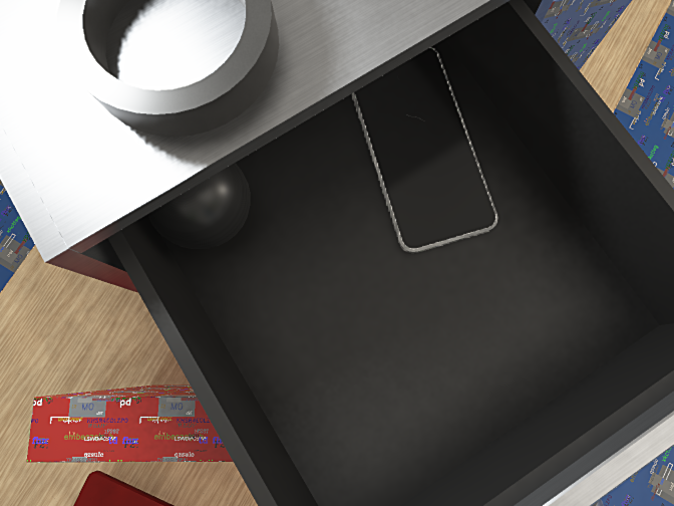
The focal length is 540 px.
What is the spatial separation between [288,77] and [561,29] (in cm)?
43.5

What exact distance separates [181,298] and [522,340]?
0.23 meters

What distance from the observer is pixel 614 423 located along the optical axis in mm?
264

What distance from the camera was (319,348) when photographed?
0.37 meters

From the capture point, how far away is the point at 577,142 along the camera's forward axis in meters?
0.33

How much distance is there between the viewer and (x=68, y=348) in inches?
30.46

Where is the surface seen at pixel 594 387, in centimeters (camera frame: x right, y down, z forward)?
(15.8, 8.2, 32.3)

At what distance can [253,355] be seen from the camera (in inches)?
14.43

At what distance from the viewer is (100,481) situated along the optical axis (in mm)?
724

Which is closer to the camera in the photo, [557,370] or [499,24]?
[499,24]

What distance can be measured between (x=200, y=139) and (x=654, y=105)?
1.85 m

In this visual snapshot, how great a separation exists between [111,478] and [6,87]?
608mm

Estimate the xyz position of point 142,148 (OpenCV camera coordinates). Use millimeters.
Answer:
(-94, -51, 265)

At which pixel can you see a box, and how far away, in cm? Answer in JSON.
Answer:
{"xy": [123, 427], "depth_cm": 47.7}

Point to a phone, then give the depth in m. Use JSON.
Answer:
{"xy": [423, 156], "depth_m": 0.382}

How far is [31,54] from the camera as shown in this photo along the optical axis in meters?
0.28

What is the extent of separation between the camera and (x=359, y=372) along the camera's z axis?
0.36 metres
